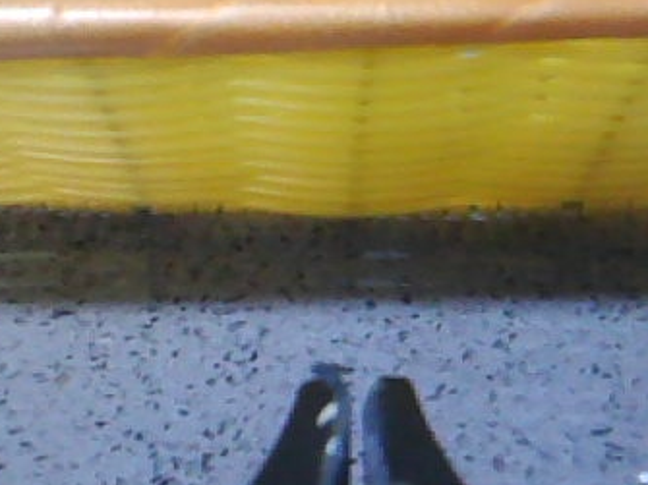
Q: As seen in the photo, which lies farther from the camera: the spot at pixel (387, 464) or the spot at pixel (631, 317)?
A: the spot at pixel (631, 317)
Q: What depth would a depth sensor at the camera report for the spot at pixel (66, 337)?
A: 7.2in
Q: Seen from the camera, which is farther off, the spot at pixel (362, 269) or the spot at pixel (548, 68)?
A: the spot at pixel (362, 269)
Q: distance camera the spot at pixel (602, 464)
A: 6.3in
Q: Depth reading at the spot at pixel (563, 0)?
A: 5.3in
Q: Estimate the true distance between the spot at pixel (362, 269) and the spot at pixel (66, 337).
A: 2.4in
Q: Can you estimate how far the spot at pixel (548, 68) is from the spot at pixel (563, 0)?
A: 0.5in
